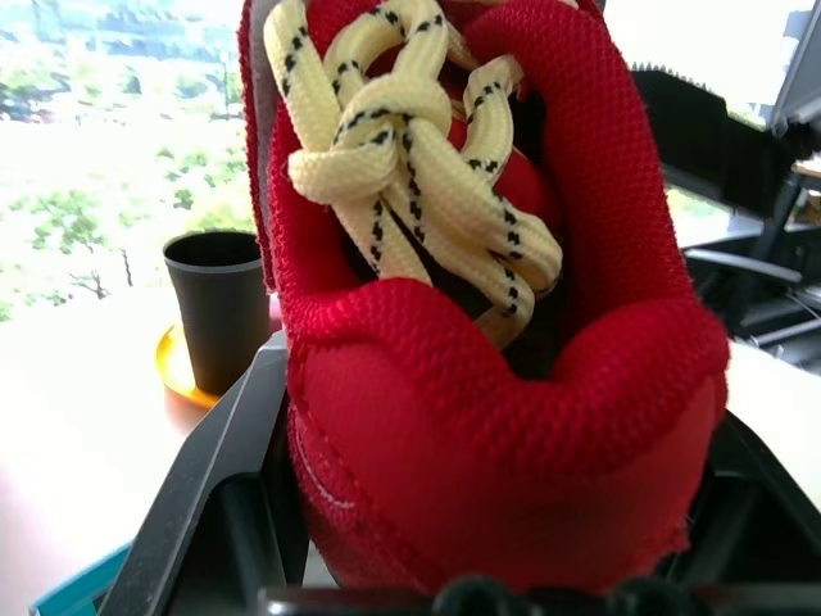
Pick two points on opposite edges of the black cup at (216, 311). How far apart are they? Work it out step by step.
True size ≈ 6.7 cm
Opposite edges: (181, 320), (268, 299)
Size in the image = √((268 - 181)² + (320 - 299)²) = 89 px
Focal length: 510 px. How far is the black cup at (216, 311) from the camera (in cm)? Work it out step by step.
Distance = focal length · true size / size in the image = 510 · 6.7 / 89 = 38.4 cm
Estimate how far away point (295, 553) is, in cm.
6.9
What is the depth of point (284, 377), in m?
0.07
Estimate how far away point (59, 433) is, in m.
0.37
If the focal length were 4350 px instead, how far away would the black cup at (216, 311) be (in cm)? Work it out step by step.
Distance = focal length · true size / size in the image = 4350 · 6.7 / 89 = 327.5 cm
